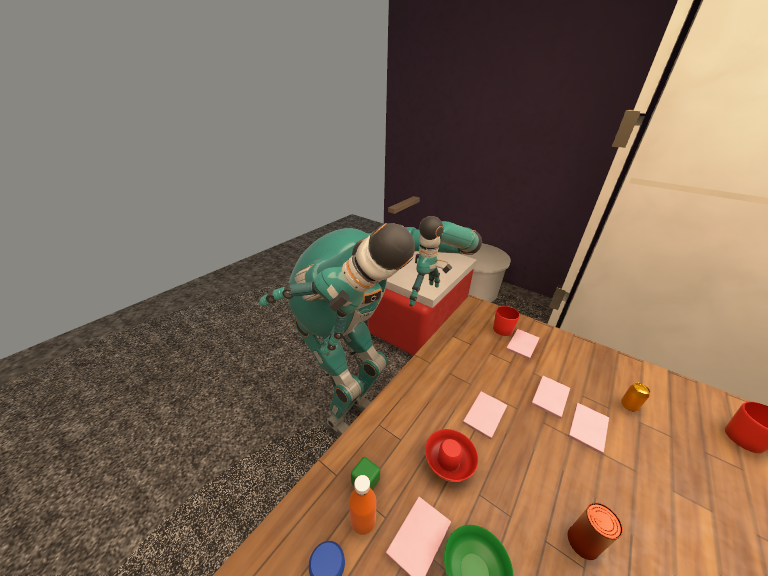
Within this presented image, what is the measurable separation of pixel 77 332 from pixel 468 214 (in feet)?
11.091

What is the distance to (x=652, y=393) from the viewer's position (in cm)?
107.6

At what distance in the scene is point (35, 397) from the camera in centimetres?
190.6

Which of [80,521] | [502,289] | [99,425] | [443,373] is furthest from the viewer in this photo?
[502,289]

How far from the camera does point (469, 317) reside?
55.11 inches

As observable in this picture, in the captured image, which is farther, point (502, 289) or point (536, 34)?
point (502, 289)

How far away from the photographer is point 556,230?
8.662 feet

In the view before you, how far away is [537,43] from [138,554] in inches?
141.85

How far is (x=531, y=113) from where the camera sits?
238.9 centimetres

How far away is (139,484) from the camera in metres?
1.517

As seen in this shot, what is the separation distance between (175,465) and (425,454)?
56.64 inches

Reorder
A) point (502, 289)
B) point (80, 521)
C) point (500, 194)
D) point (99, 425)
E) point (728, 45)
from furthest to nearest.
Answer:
point (502, 289), point (500, 194), point (99, 425), point (80, 521), point (728, 45)

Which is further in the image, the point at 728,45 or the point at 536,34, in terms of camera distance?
the point at 536,34

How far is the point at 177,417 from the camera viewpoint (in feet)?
5.961

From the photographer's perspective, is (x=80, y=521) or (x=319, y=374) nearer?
(x=80, y=521)

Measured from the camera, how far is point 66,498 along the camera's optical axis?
1460mm

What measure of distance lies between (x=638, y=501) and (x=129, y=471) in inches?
82.41

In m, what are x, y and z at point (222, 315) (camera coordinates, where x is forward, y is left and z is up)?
(2.596, 1.333, -0.227)

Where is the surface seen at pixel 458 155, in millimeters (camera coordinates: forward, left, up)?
(2856, -677, 1203)

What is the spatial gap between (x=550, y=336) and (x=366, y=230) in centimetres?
310.4

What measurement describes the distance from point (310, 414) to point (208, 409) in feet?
1.996

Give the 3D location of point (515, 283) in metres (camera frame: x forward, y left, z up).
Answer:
(3.067, -1.282, 0.044)

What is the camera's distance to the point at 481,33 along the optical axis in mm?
2358
